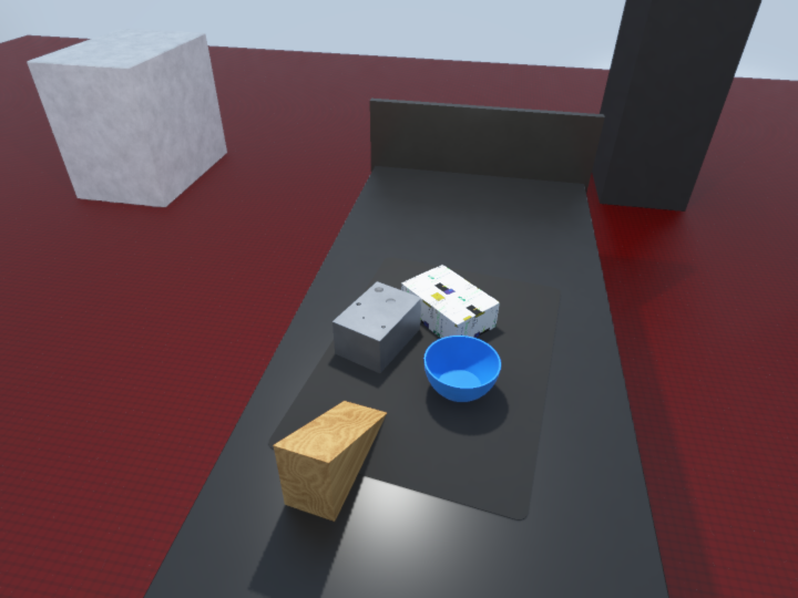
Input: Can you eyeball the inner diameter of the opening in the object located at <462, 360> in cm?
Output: 10.3 cm.
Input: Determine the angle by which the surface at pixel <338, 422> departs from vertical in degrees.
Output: 58 degrees.
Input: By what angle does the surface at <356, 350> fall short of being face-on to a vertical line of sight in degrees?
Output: 90 degrees.
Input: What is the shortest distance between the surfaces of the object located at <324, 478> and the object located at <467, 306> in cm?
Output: 17.0 cm.
